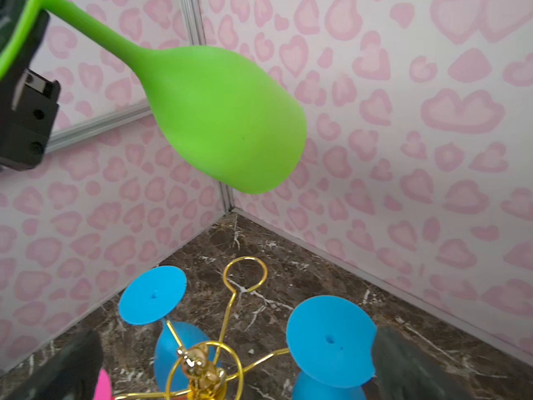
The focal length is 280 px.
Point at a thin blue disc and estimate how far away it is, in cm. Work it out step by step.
Position in the image: (332, 330)
Opposite edges: (329, 385), (332, 296)
Size in pixels = √((332 − 329)² + (385 − 296)²) = 89 px
Physical size ≈ 7.2 cm
Depth = focal length × physical size ÷ size in pixels = 280 × 7.2 ÷ 89 = 22.7 cm
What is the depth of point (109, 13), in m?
0.622
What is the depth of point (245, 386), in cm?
50.0
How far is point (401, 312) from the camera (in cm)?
56.2
